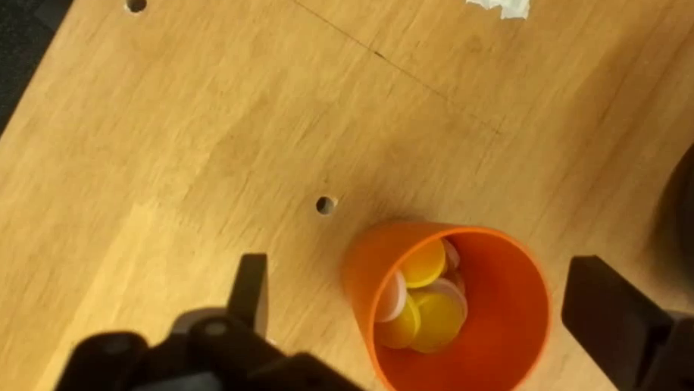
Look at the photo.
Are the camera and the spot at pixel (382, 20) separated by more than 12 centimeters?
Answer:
yes
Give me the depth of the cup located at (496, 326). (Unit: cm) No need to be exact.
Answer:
Approximately 25 centimeters.
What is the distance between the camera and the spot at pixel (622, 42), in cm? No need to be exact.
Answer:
It's roughly 32 centimeters from the lens.
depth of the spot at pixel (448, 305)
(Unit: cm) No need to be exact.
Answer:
I'd estimate 26 centimeters.
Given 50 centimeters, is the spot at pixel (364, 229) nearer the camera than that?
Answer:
yes
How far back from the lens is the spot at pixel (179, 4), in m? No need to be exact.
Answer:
The depth is 0.26 meters.
